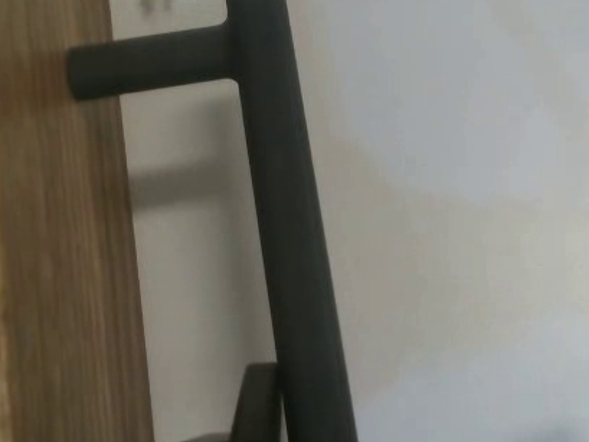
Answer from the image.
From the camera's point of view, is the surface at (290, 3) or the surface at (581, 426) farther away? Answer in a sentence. Between the surface at (290, 3) and the surface at (581, 426), the one that lies farther from the camera is the surface at (290, 3).
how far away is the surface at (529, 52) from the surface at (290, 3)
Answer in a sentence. The real-world distance between the surface at (290, 3) and the surface at (529, 52) is approximately 8.0 cm.
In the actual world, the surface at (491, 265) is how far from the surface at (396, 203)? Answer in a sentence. The direct distance between the surface at (491, 265) and the surface at (396, 203) works out to 3.5 cm.
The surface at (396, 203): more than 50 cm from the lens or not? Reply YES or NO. NO
